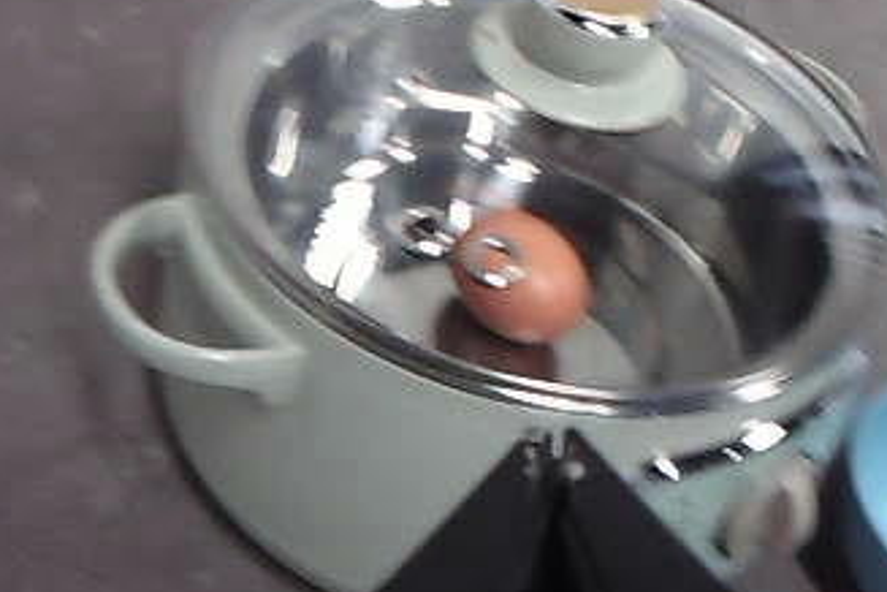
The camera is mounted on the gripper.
Input: Swiping the lid away from the gripper: left or right, from the camera's view?
Output: Left
Input: Suppose someone nudged the lid closer to the gripper. In the camera's view, would it shift left or right?
Output: Right
